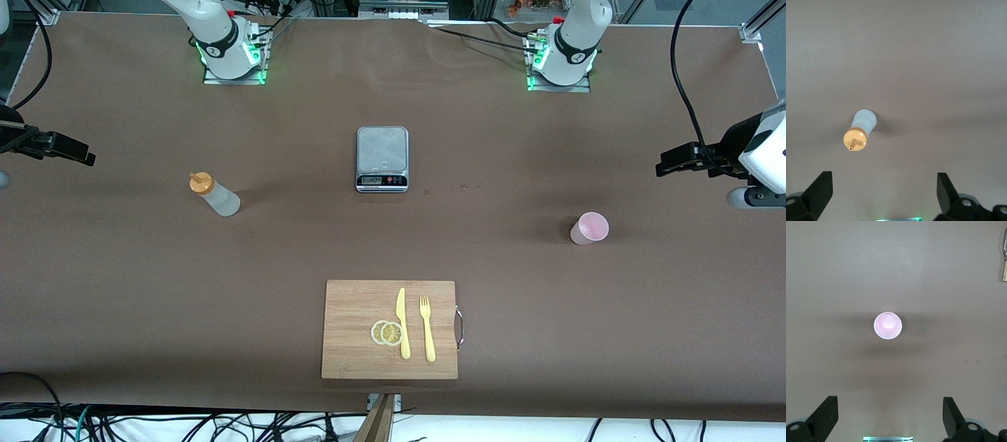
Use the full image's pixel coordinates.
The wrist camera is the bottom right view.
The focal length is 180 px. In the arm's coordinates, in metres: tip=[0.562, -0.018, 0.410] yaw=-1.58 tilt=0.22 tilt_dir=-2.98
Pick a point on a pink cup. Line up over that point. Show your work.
Pink cup: at (887, 325)
Where the gripper would land: (894, 314)
Offset right in the image ≈ -0.020 m
Offset up in the image ≈ -0.036 m
Image right, in the arm's axes = (cos(yaw), sin(yaw)) = (cos(-1.58), sin(-1.58)) = (-0.009, -1.000)
Image up, in the arm's axes = (-sin(yaw), cos(yaw)) = (1.000, -0.009)
Move = offset right × image right + offset up × image up = -0.020 × (-0.009, -1.000) + (-0.036) × (1.000, -0.009) = (-0.036, 0.020) m
Target = tip + move = (0.562, -0.018) + (-0.036, 0.020) = (0.526, 0.002) m
Length of the move = √((-0.036)² + 0.020²) = 0.041 m
Lined up to begin with (within 0.02 m)? 0.041 ≥ 0.02, so no
